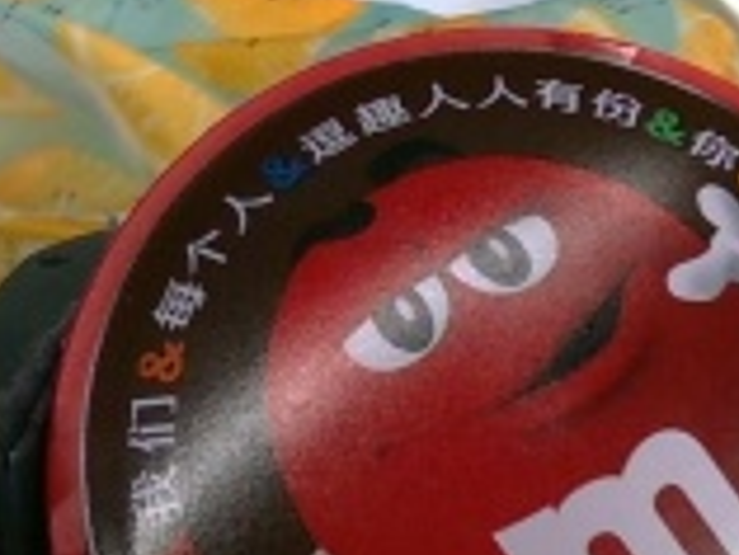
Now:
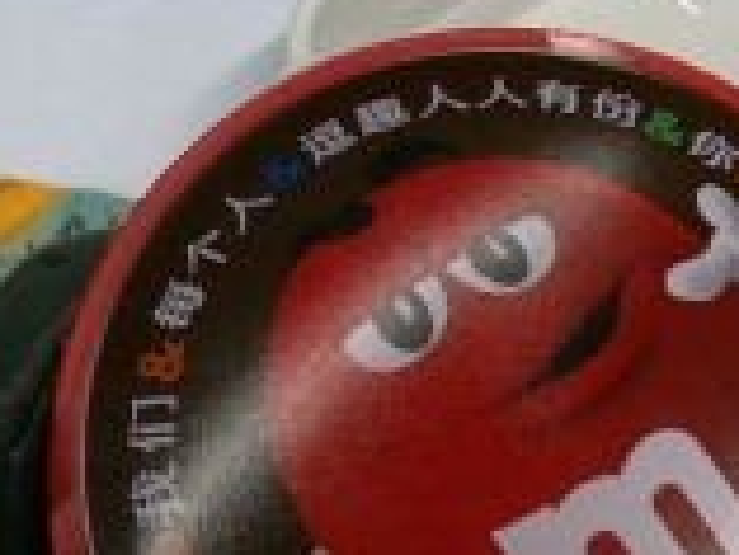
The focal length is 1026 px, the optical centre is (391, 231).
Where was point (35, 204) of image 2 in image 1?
[344, 10]
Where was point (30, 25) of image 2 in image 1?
out of view
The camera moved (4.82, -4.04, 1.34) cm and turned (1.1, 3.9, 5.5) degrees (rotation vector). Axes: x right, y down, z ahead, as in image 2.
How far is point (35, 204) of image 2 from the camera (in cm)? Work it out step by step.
Match in image 1: (344, 10)
Lens distortion: small
Corrected for the turn = (344, 10) rotated by (-1.1, -3.9, -5.5) degrees = (254, 38)
Disparity in x = 254 - 35 = 219 px
Pixels from centre = 254 - 391 = -137 px
Depth = (focal length · move right - pixels from centre · move ahead) / disparity = (1026 · 4.82 - (-137) · 1.34) / 219 = (4945.32 - (-183.58)) / 219 = 5128.9 / 219 = 23.4 cm
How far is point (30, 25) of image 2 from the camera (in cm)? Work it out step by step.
Match in image 1: out of view, so can't triangulate
Depth by eye ≈ 26.5 cm
